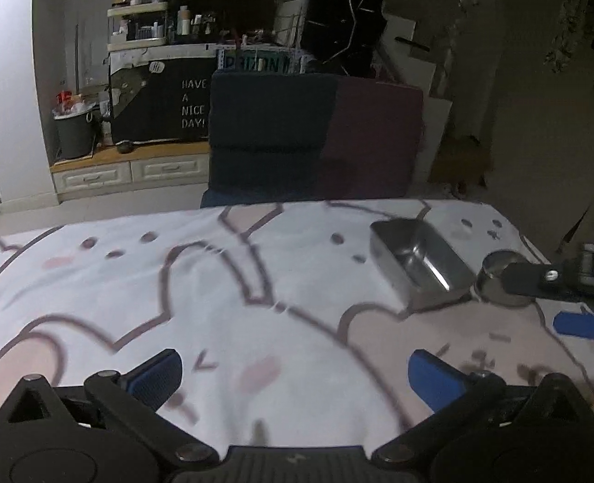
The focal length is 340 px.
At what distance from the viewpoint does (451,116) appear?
2.641 m

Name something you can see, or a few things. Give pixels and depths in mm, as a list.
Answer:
- dark sofa (314,139): 1108 mm
- cartoon-print cloth (213,296): 366 mm

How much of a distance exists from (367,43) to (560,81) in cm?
150.7

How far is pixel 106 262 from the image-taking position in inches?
15.05

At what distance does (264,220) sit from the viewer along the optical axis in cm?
48.8

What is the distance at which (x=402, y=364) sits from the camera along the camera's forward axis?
324 millimetres

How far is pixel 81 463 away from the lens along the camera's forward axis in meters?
0.045

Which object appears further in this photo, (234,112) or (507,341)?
(234,112)

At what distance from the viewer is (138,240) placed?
42.2 cm

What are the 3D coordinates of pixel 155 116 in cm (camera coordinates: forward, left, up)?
(174.8, 79.6, 72.4)

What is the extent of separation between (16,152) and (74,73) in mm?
616

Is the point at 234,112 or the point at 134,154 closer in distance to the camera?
the point at 234,112

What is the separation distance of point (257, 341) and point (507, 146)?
9.583 ft

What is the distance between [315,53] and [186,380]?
1807 mm

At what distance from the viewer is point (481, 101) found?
8.347 feet

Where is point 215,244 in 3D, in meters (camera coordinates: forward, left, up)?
(0.434, 0.104, -0.003)

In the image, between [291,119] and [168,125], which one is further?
[168,125]

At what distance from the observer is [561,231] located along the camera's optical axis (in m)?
1.988
